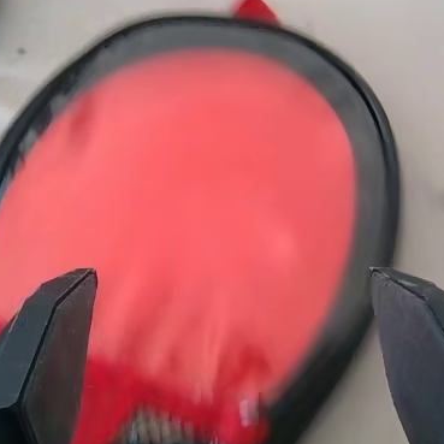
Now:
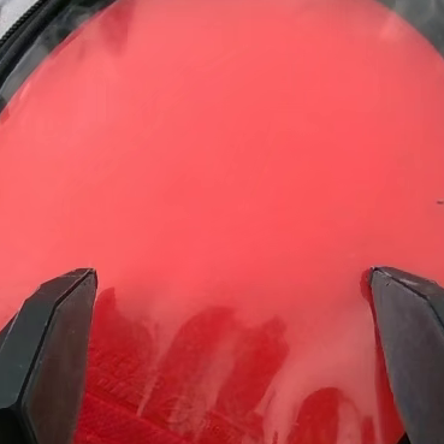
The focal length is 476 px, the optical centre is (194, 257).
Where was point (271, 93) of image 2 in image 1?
[204, 136]
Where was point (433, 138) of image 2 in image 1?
[316, 155]
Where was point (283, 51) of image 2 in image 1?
[211, 107]
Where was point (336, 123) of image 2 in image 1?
[249, 151]
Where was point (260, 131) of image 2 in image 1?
[197, 163]
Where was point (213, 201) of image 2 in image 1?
[167, 214]
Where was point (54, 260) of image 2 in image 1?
[59, 265]
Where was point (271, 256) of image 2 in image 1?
[208, 247]
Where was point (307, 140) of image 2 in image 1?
[229, 165]
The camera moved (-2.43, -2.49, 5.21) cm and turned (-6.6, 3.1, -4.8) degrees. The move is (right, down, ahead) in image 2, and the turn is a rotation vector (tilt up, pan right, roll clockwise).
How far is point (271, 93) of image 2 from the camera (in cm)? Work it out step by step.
Match in image 1: (204, 136)
Lens distortion: small
With the camera's turn undone = (204, 136) rotated by (6.6, -3.1, 4.8) degrees = (191, 76)
Disparity in x = 191 - 271 = -80 px
Pixels from centre = 191 - 194 = -3 px
Depth = (focal length * move right - pixels from centre * move ahead) / disparity = (476 * (-2.43) - (-3) * 5.21) / (-80) = (-1156.68 - (-15.63)) / (-80) = -1141.05 / (-80) = 14.3 cm
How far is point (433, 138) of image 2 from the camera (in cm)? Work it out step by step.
Match in image 1: (316, 155)
Lens distortion: small
With the camera's turn undone = (316, 155) rotated by (6.6, -3.1, 4.8) degrees = (303, 108)
Disparity in x = 303 - 433 = -130 px
Pixels from centre = 303 - 194 = 109 px
Depth = (focal length * move right - pixels from centre * move ahead) / disparity = (476 * (-2.43) - 109 * 5.21) / (-130) = (-1156.68 - 567.89) / (-130) = -1724.57 / (-130) = 13.3 cm
